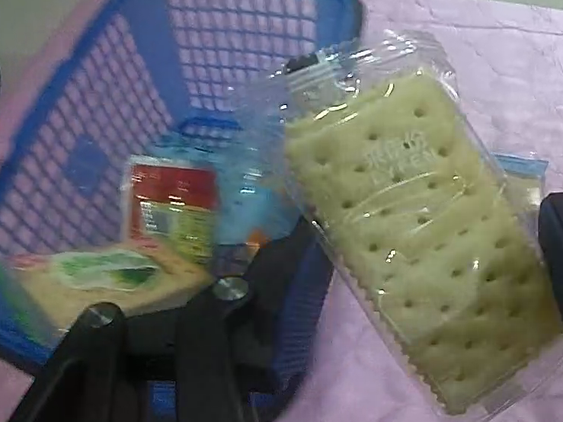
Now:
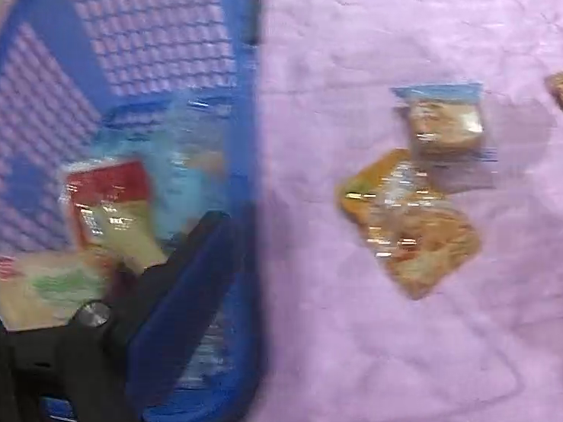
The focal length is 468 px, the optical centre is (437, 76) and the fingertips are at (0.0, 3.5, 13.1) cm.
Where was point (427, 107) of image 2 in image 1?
[495, 173]
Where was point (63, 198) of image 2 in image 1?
[124, 186]
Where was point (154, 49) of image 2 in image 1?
[239, 71]
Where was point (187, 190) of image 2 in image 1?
[253, 205]
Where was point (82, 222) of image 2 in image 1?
[138, 213]
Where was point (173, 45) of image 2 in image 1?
[259, 70]
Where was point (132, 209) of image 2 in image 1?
[191, 213]
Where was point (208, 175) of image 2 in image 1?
[275, 196]
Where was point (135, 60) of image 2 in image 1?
[218, 77]
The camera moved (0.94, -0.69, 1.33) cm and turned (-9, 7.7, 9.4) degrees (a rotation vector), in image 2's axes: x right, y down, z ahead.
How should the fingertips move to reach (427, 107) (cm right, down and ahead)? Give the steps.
Same point in image 1: (495, 173)
Lens distortion: too large to triangulate
Estimated depth ≈ 31.5 cm
Right of the camera = (x − centre x) × depth ÷ focal length = (427 − 437) × 31.5 ÷ 468 = -0.7 cm
Down from the camera = (y − centre y) × depth ÷ focal length = (107 − 76) × 31.5 ÷ 468 = 2.1 cm
Offset = (right, down, depth) − fingertips = (-0.7, 2.1, 31.5) − (0.0, 3.5, 13.1) = (-0.7, -1.4, 18.4) cm
Between the fingers? no
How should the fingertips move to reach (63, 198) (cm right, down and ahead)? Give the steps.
Same point in image 1: (124, 186)
Lens distortion: significant, but it mostly cancels in the depth
With the camera's turn undone = (124, 186) rotated by (9, -7.7, -9.4) degrees = (56, 176)
Parallax in y = 176 − 198 = -22 px
Pixels from centre = 176 − 76 = 100 px
Depth = (focal length × move down − pixels from centre × move ahead) ÷ parallax = (468 × (-0.69) − 100 × 1.33) ÷ (-22) = (-322.92 − 133) ÷ (-22) = -455.92 ÷ (-22) = 20.7 cm
Right of the camera ≈ -22.5 cm
Down from the camera ≈ 7.3 cm
Offset = (right, down, depth) − fingertips = (-22.5, 7.3, 20.7) − (0.0, 3.5, 13.1) = (-22.5, 3.8, 7.6) cm
Between the fingers? no
